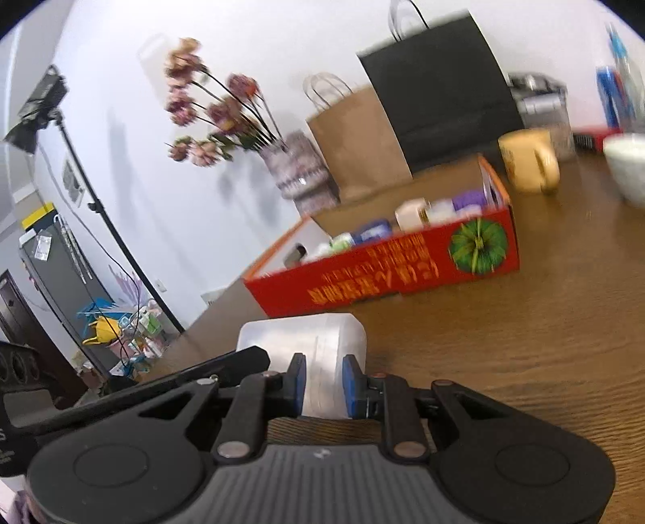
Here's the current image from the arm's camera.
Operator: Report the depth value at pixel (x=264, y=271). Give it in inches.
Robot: Pixel (x=264, y=271) sits about 16.6 inches away.
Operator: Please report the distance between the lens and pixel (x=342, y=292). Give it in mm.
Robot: 339 millimeters from the camera.
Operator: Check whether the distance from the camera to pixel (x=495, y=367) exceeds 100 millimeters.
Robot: yes
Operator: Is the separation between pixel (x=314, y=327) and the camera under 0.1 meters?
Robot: no
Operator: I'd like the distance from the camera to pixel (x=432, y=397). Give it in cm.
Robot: 8.3 centimeters or so.
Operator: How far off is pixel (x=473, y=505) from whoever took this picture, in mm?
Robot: It's 37 millimeters away.
